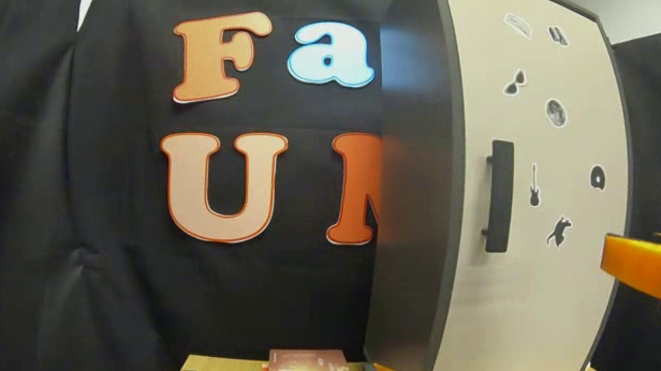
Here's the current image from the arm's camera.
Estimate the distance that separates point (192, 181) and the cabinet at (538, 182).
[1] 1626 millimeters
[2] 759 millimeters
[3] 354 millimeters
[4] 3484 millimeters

[2] 759 millimeters

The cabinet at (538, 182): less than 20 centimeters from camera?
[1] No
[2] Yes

[1] No

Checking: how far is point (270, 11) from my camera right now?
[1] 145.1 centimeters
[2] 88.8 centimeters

[2] 88.8 centimeters

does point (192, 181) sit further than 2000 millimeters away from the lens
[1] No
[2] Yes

[1] No

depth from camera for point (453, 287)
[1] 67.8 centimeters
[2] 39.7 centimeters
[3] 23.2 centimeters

[2] 39.7 centimeters

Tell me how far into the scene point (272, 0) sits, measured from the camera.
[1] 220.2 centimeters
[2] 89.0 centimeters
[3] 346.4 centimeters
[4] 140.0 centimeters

[2] 89.0 centimeters

